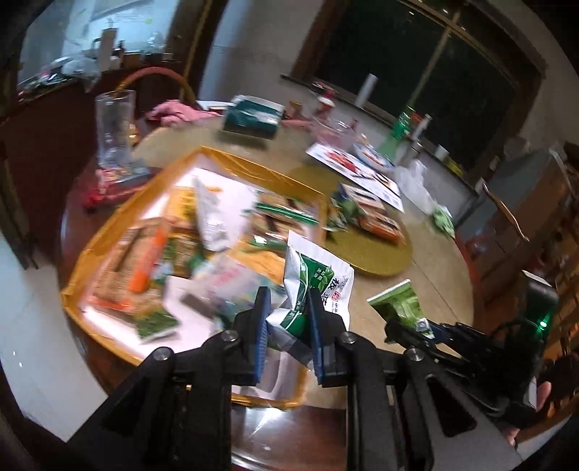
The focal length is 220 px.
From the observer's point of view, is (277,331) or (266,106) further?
(266,106)

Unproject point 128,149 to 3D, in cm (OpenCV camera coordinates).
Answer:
(-32.2, -18.2, 34.0)

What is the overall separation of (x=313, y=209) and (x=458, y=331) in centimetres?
27.5

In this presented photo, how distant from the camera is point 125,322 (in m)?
0.154

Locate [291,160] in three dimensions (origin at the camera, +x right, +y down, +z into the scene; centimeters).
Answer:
(1.0, -20.4, 55.4)

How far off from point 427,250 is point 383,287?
0.268 meters

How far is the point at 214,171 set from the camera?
0.348m

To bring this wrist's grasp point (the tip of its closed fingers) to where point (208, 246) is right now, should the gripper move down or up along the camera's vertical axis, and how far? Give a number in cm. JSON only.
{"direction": "up", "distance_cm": 2.7}

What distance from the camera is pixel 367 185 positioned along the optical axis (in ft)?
1.888

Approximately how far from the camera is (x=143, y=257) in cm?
17.3

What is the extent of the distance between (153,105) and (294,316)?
5.252ft

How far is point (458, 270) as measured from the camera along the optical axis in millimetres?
529

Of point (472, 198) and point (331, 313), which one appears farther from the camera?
point (472, 198)

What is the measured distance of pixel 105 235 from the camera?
0.168m

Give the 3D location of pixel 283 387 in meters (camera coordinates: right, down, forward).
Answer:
(-0.004, 0.133, 0.170)

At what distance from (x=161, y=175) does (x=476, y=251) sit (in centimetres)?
150.1

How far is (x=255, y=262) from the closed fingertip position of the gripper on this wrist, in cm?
10.3

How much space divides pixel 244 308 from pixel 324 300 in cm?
8.0

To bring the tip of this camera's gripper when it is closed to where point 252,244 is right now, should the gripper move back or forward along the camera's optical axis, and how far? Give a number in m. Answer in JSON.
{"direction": "forward", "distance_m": 0.110}

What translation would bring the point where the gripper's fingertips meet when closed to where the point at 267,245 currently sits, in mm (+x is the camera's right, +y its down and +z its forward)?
(-21, -29, 110)

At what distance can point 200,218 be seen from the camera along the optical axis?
20.8 cm

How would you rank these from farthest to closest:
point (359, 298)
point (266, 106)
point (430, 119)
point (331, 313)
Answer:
point (430, 119) → point (266, 106) → point (359, 298) → point (331, 313)

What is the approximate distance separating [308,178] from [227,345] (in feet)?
1.483

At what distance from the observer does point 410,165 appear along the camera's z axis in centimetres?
72.4

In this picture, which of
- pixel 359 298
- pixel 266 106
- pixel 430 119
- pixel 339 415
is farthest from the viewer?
pixel 430 119

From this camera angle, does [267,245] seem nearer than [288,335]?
No

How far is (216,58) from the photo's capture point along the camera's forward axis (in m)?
1.334
